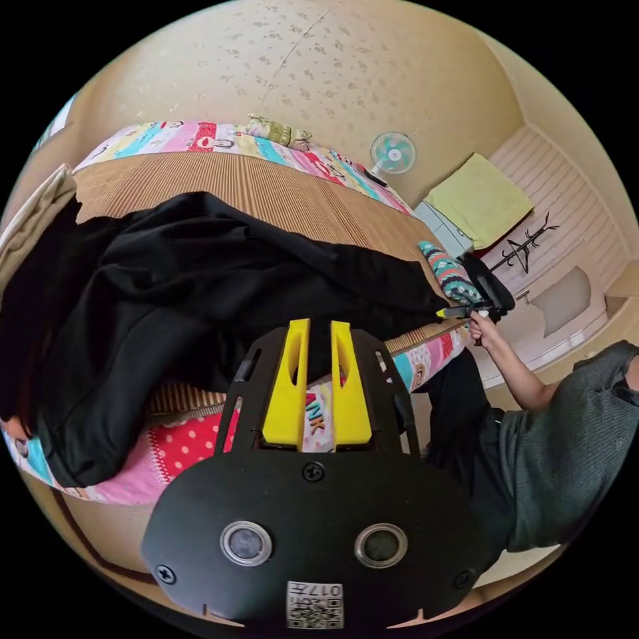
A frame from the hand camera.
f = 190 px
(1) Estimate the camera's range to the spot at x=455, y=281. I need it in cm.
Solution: 63.0 cm
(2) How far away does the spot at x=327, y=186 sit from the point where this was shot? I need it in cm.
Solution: 65.8 cm
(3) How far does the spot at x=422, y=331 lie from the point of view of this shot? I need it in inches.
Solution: 17.0 in
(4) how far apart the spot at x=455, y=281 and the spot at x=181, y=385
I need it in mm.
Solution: 867 mm
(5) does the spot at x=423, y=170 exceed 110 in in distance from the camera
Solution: no
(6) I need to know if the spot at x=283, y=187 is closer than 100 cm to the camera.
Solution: yes
